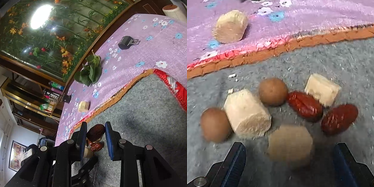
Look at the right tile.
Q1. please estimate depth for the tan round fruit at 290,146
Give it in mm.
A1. It's 112mm away.

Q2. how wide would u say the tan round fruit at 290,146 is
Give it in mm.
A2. About 29mm, judging by the image.

